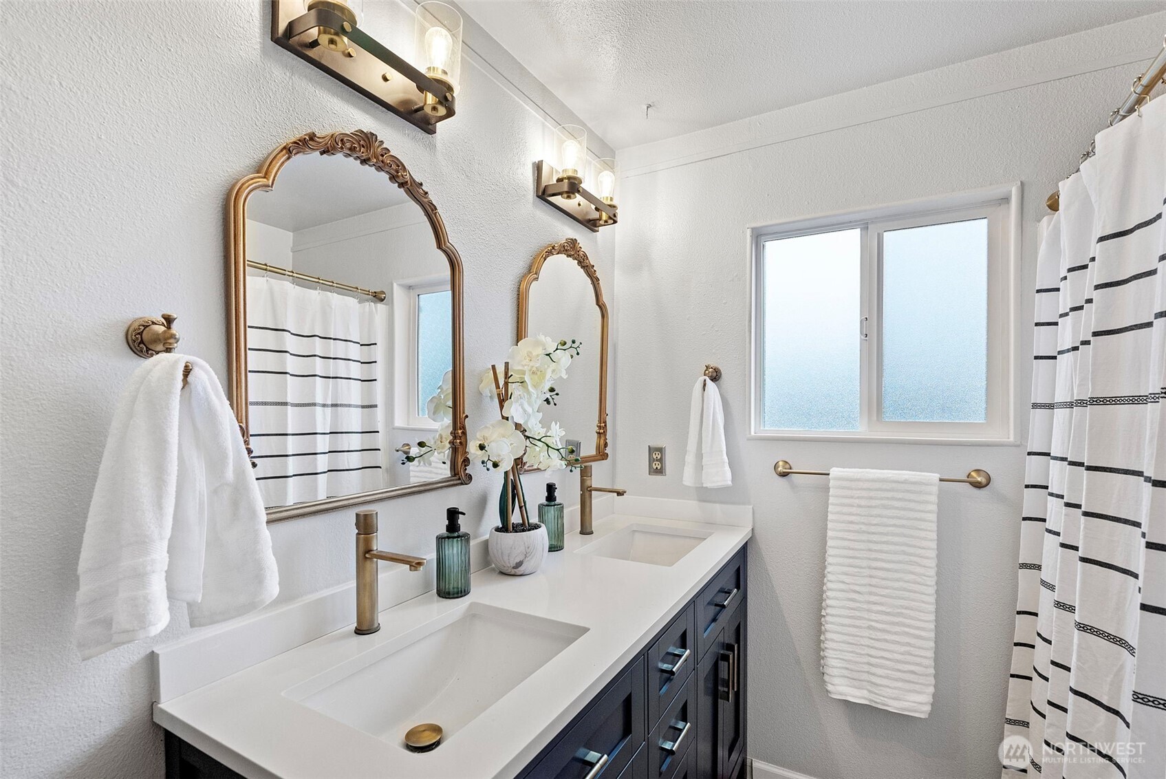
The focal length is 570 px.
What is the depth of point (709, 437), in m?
2.027
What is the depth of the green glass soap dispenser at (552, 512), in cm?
170.0
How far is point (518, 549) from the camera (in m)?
1.438
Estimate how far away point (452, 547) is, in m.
1.298
